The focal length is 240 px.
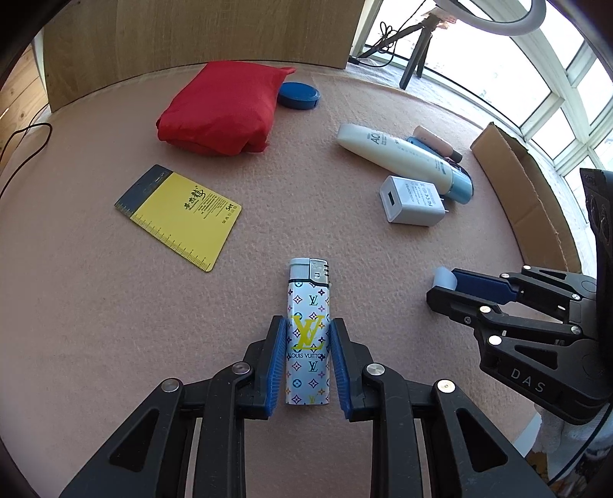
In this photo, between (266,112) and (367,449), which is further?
(266,112)

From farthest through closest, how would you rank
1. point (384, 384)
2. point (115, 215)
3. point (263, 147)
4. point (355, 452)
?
point (263, 147) > point (115, 215) > point (355, 452) > point (384, 384)

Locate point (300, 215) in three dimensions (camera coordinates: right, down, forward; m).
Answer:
(-0.004, -0.030, 0.155)

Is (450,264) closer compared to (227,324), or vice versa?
(227,324)

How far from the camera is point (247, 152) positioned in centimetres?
16.8

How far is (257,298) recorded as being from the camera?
0.128 metres

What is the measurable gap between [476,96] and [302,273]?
0.830 metres

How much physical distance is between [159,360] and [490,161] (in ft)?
1.380

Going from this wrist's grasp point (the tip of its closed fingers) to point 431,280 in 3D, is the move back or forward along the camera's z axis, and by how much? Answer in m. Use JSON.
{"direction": "forward", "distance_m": 0.029}

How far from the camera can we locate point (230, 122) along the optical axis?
0.436 feet

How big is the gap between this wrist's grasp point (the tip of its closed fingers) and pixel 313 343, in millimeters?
20

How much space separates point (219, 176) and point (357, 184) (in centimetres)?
10.6

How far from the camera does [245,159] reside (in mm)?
165

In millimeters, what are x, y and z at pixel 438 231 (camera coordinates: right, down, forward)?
(114, -26, 181)

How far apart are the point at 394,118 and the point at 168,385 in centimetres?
32.8

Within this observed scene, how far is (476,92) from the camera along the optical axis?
17.98 inches

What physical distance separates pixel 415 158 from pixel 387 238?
81mm

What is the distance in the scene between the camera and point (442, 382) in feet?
0.214

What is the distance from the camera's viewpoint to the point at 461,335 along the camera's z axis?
14.7 cm

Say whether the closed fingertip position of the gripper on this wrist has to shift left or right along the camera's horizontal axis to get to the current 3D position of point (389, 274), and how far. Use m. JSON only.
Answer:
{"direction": "right", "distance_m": 0.056}

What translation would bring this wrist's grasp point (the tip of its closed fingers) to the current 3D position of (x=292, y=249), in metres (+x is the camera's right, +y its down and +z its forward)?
(-0.009, -0.042, 0.014)

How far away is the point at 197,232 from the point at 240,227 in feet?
0.089

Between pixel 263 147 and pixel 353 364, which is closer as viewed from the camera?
pixel 353 364

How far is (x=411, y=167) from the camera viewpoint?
0.176 m

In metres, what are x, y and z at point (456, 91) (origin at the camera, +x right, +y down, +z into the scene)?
(0.422, -0.478, 0.434)

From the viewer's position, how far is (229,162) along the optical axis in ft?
0.527

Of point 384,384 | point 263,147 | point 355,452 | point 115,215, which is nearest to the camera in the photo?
point 384,384
